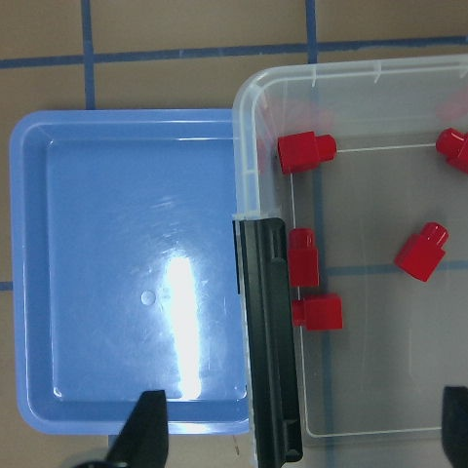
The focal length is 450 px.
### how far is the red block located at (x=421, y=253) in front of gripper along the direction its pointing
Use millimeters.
About 289mm along the axis.

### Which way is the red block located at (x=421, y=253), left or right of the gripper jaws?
Right, no doubt.

